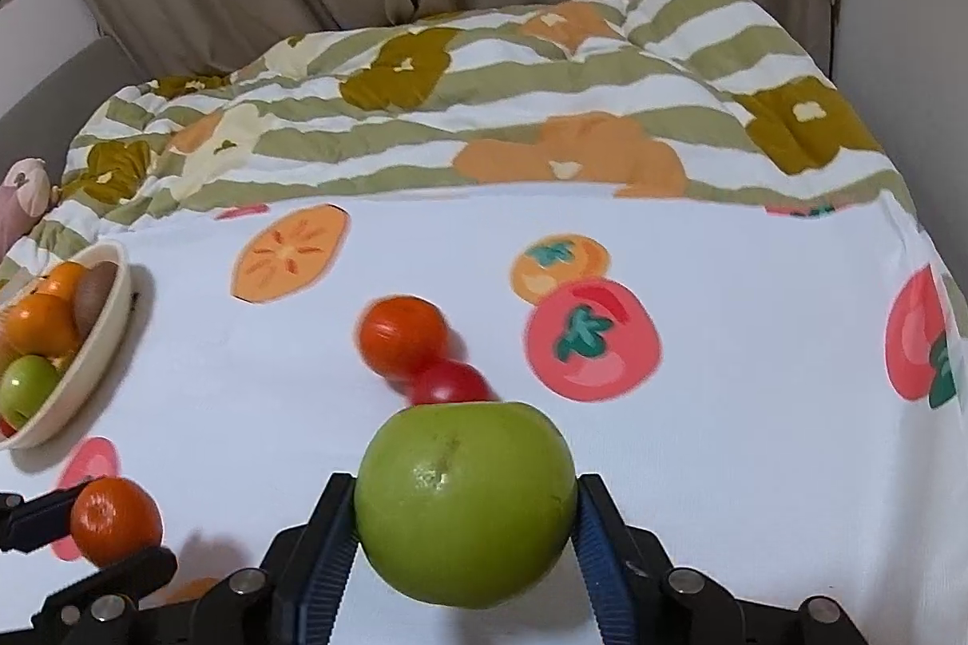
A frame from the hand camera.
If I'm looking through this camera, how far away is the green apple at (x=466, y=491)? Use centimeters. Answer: 9.6
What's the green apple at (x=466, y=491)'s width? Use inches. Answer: 1.9
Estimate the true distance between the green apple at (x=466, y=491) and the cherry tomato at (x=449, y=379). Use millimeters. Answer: 86
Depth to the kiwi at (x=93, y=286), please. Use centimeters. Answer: 27.9
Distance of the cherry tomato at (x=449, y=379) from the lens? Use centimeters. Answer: 18.0
